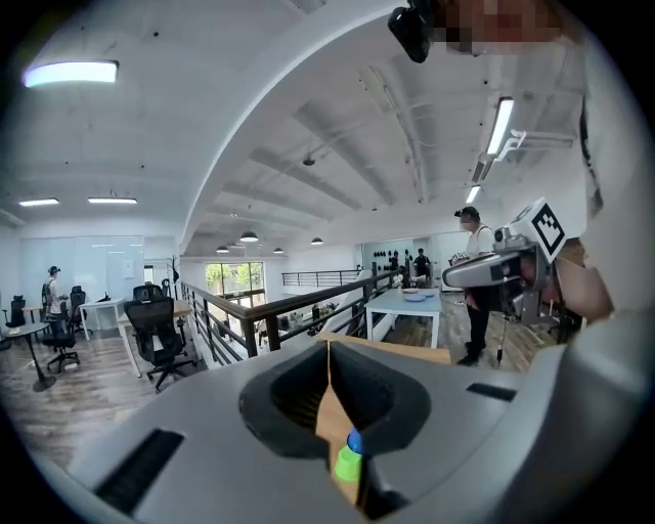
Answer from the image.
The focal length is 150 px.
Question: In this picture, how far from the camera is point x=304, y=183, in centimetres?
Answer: 380 centimetres

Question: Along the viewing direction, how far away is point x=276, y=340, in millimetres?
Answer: 882 millimetres

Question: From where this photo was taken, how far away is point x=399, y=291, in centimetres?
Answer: 207 centimetres

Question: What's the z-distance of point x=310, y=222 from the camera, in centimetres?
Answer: 679 centimetres

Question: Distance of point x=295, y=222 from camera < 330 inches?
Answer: yep

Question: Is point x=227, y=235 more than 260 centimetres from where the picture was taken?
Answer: yep

